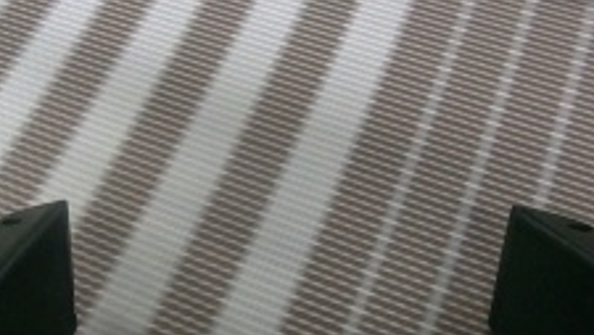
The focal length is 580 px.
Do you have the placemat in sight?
yes

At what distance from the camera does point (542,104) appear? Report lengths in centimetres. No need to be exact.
That's 13 centimetres.

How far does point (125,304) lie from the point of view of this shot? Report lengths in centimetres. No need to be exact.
Roughly 11 centimetres from the viewpoint.

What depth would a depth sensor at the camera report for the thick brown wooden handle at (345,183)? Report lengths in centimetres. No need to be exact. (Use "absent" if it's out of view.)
absent

